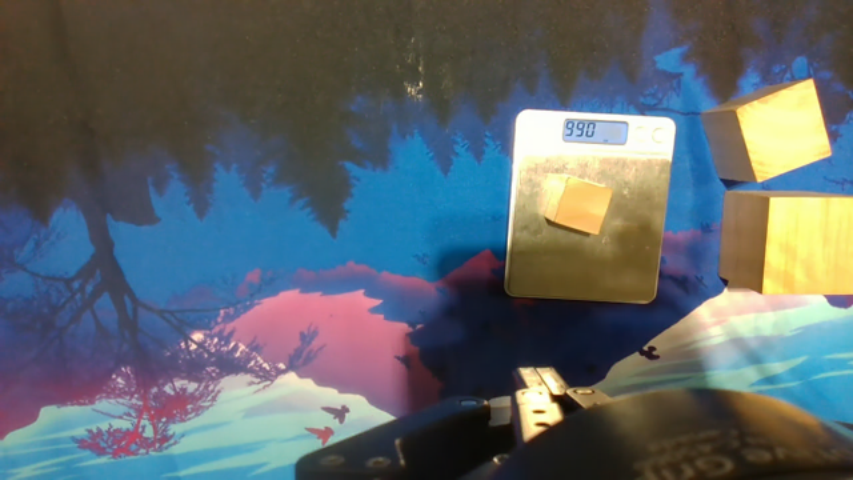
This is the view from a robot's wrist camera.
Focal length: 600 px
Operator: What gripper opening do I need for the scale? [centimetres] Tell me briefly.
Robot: The scale: about 10.5 centimetres.
